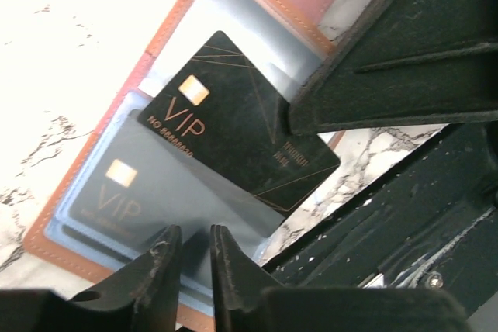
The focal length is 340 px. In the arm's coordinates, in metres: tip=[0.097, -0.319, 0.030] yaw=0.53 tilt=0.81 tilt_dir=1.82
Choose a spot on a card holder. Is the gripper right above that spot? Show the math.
Card holder: at (273, 31)
Where the gripper would land: (191, 226)
Error right in the image ≈ 0.043 m
Error up in the image ≈ 0.095 m
Image right, in the arm's axes = (cos(yaw), sin(yaw)) = (cos(0.53), sin(0.53)) = (0.863, 0.506)
Image up, in the arm's axes = (-sin(yaw), cos(yaw)) = (-0.506, 0.863)
Move = error right · image right + error up · image up = 0.043 · (0.863, 0.506) + 0.095 · (-0.506, 0.863) = (-0.011, 0.104) m
New position = tip + move = (0.097, -0.319) + (-0.011, 0.104) = (0.086, -0.215) m
Distance to move = √((-0.011)² + 0.104²) = 0.105 m
Lined up (within 0.02 m)? 0.105 ≥ 0.02, so no
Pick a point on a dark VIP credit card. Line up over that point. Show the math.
Dark VIP credit card: at (216, 112)
Where the gripper would land: (191, 226)
Error right in the image ≈ 0.011 m
Error up in the image ≈ 0.054 m
Image right, in the arm's axes = (cos(yaw), sin(yaw)) = (cos(0.53), sin(0.53)) = (0.863, 0.506)
Image up, in the arm's axes = (-sin(yaw), cos(yaw)) = (-0.506, 0.863)
Move = error right · image right + error up · image up = 0.011 · (0.863, 0.506) + 0.054 · (-0.506, 0.863) = (-0.018, 0.052) m
New position = tip + move = (0.097, -0.319) + (-0.018, 0.052) = (0.079, -0.267) m
Distance to move = √((-0.018)² + 0.052²) = 0.055 m
Already lined up (within 0.02 m)? 0.055 ≥ 0.02, so no
